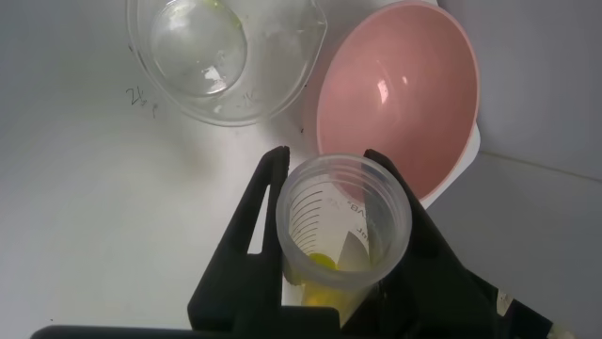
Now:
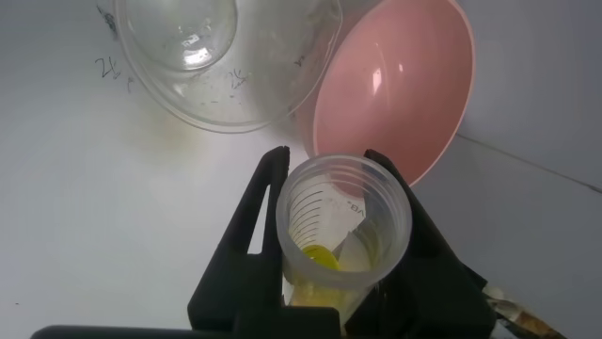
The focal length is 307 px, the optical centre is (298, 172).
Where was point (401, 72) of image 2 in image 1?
[406, 84]
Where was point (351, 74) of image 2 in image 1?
[357, 92]
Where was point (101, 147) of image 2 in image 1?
[129, 167]
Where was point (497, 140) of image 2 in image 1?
[521, 150]
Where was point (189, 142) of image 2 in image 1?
[208, 161]
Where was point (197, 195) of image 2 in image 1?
[216, 213]
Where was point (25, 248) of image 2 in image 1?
[63, 262]
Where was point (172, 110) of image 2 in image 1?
[192, 132]
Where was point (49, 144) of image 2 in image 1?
[86, 165]
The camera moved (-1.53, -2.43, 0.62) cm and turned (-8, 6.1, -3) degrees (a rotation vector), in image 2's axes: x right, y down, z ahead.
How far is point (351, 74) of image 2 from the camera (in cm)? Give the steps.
In image 1: (357, 92)
Lens distortion: small
Without the rotation = (357, 92) rotated by (8, -6.1, 3) degrees = (331, 48)
Shift in y = 48 - 74 = -26 px
Pixels from centre = 48 - 172 = -124 px
Depth = (focal length * move down - pixels from centre * move ahead) / shift = (307 * (-2.43) - (-124) * 0.62) / (-26) = (-746.01 - (-76.88)) / (-26) = -669.13 / (-26) = 25.7 cm
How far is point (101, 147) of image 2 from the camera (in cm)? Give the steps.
In image 1: (129, 167)
Lens distortion: small
Without the rotation = (129, 167) rotated by (8, -6.1, 3) degrees = (82, 111)
Shift in y = 111 - 147 = -36 px
Pixels from centre = 111 - 172 = -61 px
Depth = (focal length * move down - pixels from centre * move ahead) / shift = (307 * (-2.43) - (-61) * 0.62) / (-36) = (-746.01 - (-37.82)) / (-36) = -708.19 / (-36) = 19.7 cm
